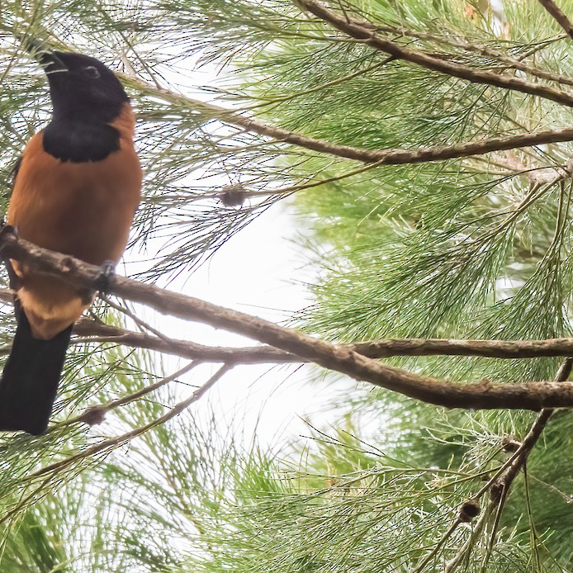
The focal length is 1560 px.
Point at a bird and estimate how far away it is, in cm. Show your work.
Location: (68, 223)
Endpoints: (21, 430), (98, 62)
Span in the image = √((98 - 21)² + (430 - 62)²) = 376 px
Physical span ≈ 22.0 cm
Distance = focal length · physical span / span in the image = 1560 · 22.0 / 376 = 91.3 cm
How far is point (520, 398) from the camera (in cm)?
80.2
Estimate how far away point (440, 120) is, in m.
0.92
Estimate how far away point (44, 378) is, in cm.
91.4
